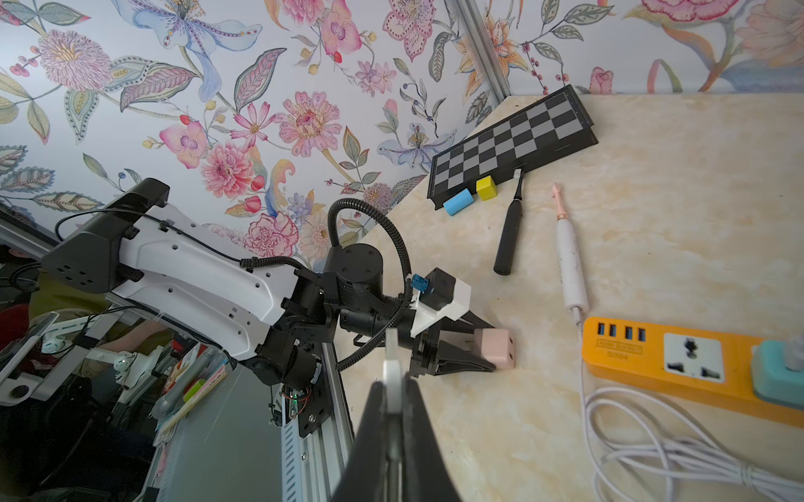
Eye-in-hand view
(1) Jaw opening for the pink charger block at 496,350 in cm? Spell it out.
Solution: Five centimetres.
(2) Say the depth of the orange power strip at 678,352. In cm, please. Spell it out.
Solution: Twenty-four centimetres.
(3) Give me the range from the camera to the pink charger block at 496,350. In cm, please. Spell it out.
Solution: Thirty-four centimetres.
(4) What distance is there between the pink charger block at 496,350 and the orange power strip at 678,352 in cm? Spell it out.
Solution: Sixteen centimetres.
